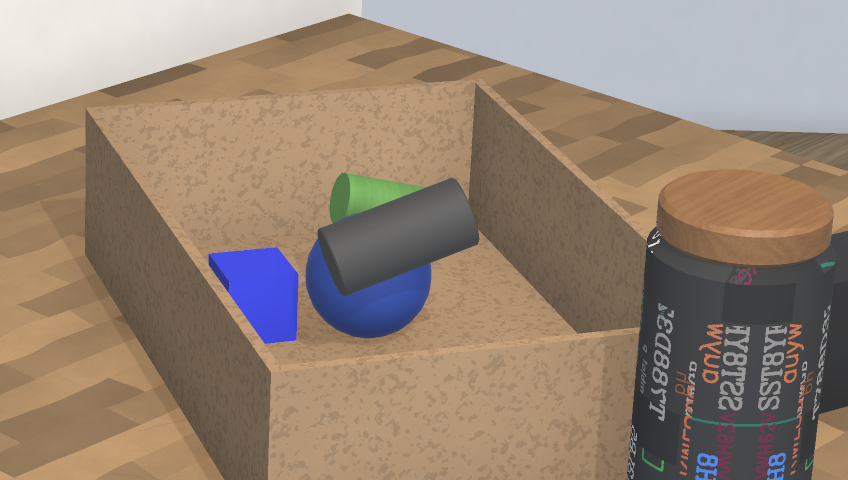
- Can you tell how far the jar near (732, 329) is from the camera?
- 105 cm
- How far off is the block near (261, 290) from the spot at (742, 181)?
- 26 cm
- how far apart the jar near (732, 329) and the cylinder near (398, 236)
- 21 cm
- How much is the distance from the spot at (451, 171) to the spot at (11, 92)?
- 27 cm
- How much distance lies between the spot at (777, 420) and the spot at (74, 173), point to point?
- 51 cm
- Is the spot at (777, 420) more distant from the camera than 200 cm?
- No
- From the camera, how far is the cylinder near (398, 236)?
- 121 cm
